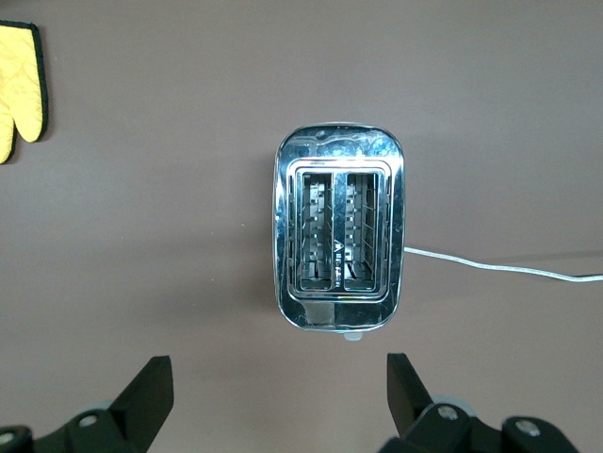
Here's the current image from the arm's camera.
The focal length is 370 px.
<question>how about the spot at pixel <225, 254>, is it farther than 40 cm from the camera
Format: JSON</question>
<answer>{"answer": true}</answer>
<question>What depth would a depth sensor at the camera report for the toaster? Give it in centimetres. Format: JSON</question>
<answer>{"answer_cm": 41.8}</answer>
